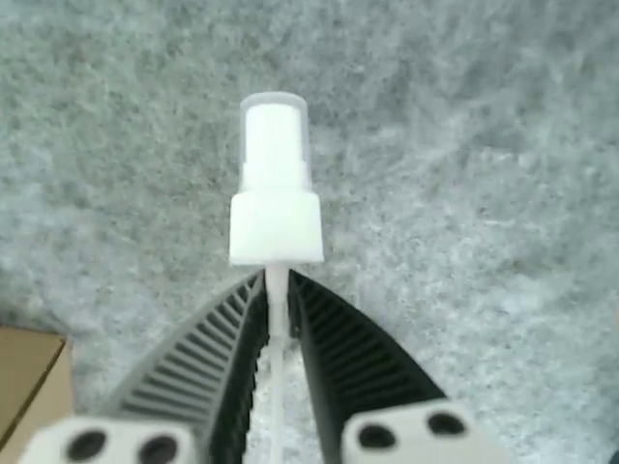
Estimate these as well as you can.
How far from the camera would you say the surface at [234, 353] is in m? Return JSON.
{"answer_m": 0.098}
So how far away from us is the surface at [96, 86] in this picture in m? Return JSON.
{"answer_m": 0.127}
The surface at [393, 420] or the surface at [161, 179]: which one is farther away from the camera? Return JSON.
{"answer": "surface at [161, 179]"}
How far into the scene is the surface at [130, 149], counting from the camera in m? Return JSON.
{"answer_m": 0.137}
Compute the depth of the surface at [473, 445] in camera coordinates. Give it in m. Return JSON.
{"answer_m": 0.071}
